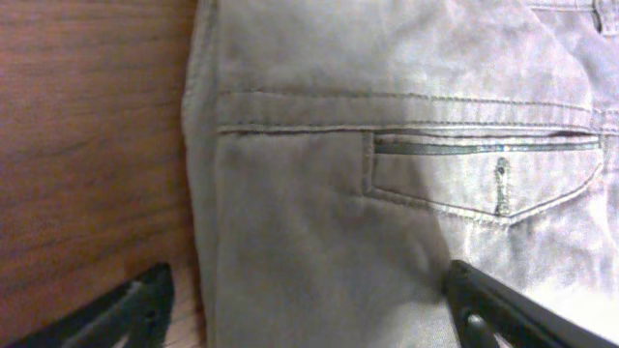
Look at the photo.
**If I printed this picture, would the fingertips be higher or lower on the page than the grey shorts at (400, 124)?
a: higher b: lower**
b: lower

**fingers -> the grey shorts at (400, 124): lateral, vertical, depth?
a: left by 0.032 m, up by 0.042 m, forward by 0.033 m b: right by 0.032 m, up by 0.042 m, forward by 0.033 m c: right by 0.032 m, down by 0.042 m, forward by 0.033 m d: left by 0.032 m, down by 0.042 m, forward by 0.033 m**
b: right by 0.032 m, up by 0.042 m, forward by 0.033 m

